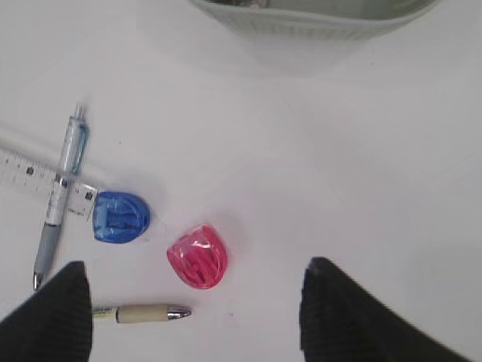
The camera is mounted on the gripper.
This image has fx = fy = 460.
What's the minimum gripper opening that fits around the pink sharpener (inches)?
1.5

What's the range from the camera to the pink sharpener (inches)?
12.7

